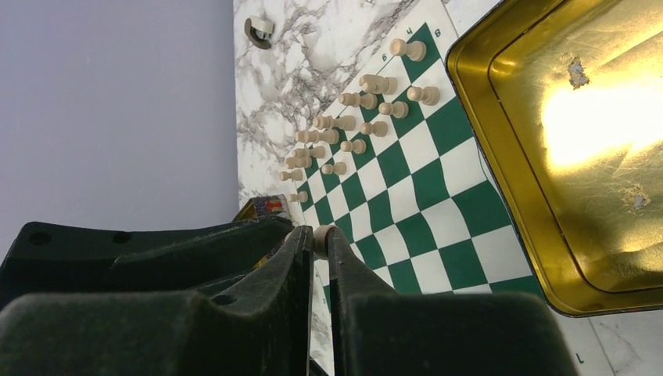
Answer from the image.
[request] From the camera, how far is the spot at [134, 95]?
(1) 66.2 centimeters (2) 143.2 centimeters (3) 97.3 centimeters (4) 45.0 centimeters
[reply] 1
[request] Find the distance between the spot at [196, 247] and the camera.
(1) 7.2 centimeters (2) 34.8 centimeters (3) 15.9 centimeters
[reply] 3
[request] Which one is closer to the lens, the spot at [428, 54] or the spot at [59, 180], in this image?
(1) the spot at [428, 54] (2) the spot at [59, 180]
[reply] 1
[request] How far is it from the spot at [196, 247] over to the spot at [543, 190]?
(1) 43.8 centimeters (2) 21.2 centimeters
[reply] 2
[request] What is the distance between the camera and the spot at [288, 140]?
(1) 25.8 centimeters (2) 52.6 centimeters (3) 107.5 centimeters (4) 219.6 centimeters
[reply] 2
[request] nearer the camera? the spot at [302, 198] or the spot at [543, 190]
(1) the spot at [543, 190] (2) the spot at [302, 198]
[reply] 1
